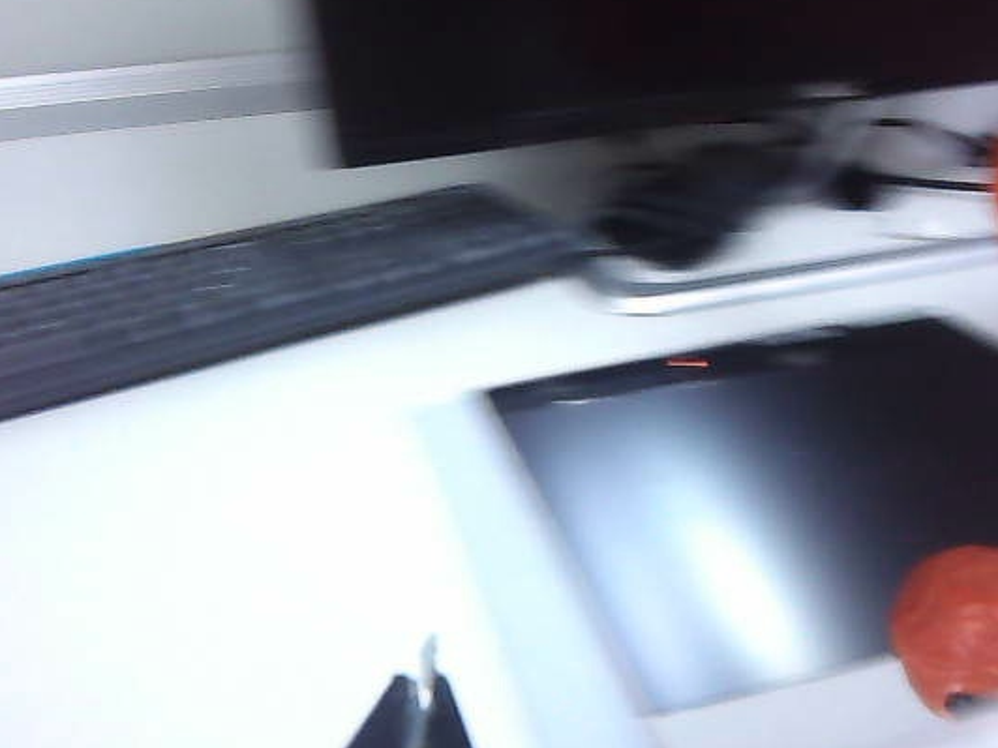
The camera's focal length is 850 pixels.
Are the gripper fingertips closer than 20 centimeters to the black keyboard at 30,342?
no
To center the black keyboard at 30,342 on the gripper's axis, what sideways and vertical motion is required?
left: 20.2 centimeters / down: 9.4 centimeters
